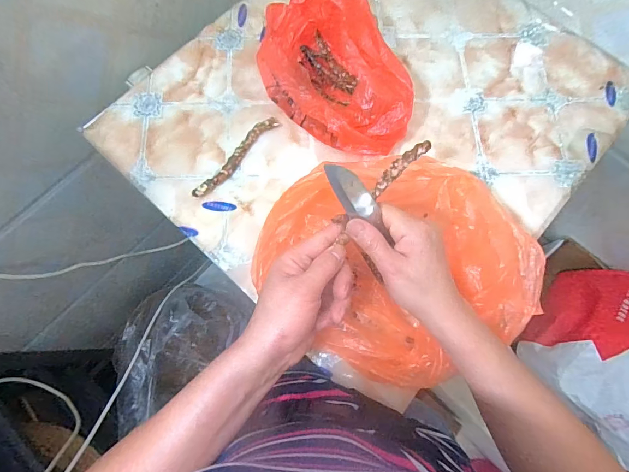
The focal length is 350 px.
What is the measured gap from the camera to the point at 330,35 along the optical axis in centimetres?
44.9

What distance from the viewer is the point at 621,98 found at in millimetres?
457

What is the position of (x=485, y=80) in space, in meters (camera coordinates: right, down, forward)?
(0.226, -0.206, 0.467)

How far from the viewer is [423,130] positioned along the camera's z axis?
1.473 feet

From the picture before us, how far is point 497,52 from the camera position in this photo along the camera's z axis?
48.0cm

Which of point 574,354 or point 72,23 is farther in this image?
point 574,354

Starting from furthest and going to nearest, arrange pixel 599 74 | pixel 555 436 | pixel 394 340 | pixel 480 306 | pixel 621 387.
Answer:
pixel 621 387 → pixel 599 74 → pixel 394 340 → pixel 480 306 → pixel 555 436

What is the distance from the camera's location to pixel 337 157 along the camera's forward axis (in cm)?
43.2

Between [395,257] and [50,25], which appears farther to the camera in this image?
[50,25]

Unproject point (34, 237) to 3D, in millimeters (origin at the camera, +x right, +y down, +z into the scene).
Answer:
(-462, 3, 584)

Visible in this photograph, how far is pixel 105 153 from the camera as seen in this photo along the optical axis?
442 mm

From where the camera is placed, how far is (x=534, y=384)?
29.0 centimetres

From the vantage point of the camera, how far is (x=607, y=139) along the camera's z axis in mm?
446

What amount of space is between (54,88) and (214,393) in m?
0.43

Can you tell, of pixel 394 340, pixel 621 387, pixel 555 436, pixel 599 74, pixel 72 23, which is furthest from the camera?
pixel 621 387

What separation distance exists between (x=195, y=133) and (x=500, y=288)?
38.7 cm

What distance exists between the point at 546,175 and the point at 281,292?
36.5cm

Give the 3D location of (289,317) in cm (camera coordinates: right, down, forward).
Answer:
(-1.9, 6.2, 27.1)

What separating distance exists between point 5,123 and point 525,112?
64.4 cm

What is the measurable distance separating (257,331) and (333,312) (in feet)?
0.21

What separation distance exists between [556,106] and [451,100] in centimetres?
13.6

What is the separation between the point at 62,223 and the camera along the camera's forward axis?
24.41 inches
